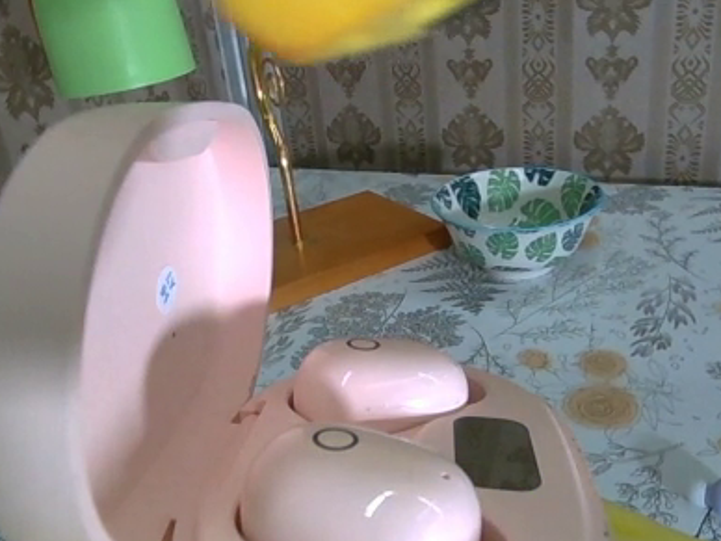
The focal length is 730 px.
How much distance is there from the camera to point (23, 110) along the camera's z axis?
23.26 inches

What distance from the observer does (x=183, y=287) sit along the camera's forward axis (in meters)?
0.083

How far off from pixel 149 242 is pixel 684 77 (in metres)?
0.689

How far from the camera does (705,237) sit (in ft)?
1.794

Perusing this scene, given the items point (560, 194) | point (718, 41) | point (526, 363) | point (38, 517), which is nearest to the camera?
point (38, 517)

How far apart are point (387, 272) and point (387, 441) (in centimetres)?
48.5

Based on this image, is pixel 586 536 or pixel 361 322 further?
pixel 361 322

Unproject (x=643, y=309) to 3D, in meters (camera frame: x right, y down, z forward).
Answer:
(0.184, 0.025, 0.461)

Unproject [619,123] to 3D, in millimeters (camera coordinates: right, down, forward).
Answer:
(254, -144, 699)

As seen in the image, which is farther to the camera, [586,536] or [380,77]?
[380,77]

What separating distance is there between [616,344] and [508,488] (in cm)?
38.8

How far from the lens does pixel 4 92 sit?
0.575 metres

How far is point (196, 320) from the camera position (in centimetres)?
8.7

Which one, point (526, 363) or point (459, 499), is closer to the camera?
point (459, 499)

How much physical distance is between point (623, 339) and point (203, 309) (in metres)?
0.389

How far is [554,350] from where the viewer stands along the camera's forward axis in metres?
0.431

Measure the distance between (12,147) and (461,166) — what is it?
44.0cm

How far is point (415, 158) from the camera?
810 mm

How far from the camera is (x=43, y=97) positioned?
60.8cm

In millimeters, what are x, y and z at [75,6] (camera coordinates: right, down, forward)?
(-153, -142, 394)

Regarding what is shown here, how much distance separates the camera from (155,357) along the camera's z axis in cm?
7.7

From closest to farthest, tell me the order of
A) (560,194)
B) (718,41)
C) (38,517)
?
1. (38,517)
2. (560,194)
3. (718,41)

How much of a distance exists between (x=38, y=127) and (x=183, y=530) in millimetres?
614
